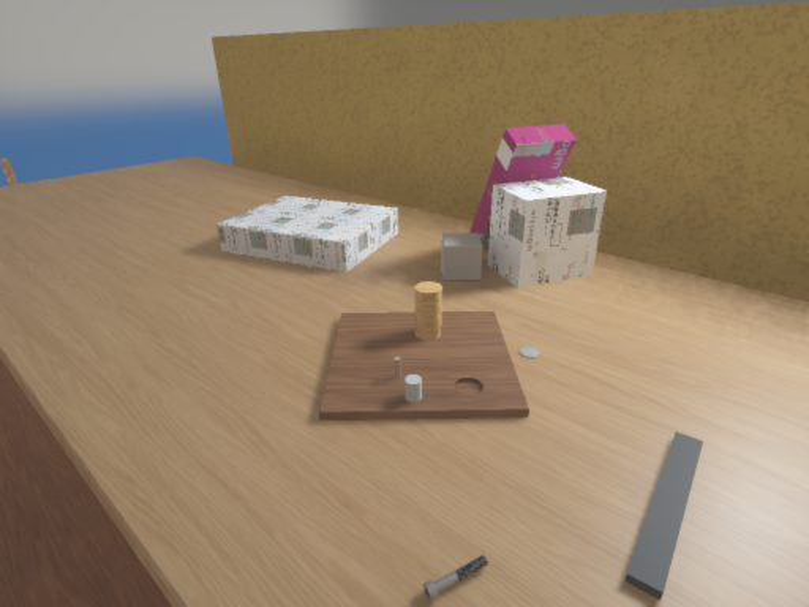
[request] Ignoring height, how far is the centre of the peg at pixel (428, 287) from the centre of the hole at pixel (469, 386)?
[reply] 94 mm
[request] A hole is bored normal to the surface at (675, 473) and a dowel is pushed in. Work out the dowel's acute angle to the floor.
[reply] 90°
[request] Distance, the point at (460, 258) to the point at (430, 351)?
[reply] 187 mm
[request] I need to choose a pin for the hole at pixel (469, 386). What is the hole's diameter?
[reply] 24 mm
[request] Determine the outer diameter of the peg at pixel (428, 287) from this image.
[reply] 26 mm
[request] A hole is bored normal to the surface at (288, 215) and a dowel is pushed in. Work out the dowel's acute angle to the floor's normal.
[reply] 0°
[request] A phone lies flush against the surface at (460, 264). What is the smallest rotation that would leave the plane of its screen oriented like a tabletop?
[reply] 90°
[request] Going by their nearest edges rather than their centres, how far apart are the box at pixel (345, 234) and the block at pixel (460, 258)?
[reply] 111 mm
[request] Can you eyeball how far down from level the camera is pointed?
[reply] 27°
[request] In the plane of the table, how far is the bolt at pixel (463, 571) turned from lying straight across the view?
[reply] 29°
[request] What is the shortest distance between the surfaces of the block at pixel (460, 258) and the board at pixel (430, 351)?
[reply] 98 mm
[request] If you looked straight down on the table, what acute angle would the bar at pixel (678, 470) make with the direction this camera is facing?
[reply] 37°
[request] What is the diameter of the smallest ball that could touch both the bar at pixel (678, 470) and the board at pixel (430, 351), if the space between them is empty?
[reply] 99 mm
